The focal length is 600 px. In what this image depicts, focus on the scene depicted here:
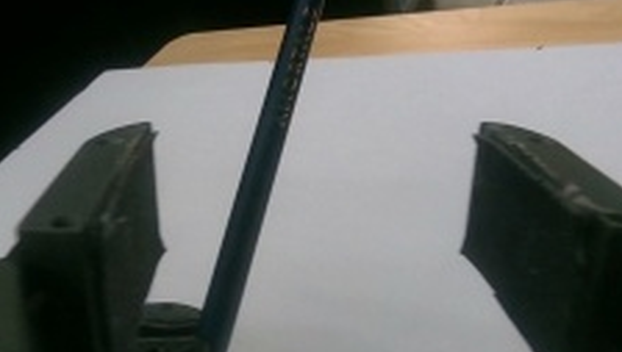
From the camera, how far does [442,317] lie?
248 mm

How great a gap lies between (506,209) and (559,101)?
261 millimetres

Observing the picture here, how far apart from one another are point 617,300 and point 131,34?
154.8 centimetres

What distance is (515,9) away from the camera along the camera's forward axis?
466 mm

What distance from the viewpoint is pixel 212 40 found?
0.597 metres

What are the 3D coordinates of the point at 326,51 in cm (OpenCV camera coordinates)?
(1.2, -10.4, 50.6)

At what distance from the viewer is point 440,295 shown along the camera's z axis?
0.845ft

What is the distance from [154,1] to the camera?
146.9 cm

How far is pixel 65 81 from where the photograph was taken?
4.329 feet

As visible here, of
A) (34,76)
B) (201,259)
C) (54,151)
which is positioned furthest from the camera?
(34,76)

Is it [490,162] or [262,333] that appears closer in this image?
[490,162]

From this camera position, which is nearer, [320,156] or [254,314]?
[254,314]

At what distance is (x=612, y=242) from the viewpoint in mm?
76

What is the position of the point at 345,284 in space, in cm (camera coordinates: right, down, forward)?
(1.6, 5.0, 27.8)

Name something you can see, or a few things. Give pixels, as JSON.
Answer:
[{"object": "pencil", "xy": [276, 145]}]

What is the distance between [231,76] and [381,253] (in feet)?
0.819

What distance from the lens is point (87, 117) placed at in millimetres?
510

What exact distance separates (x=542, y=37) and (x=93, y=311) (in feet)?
1.342
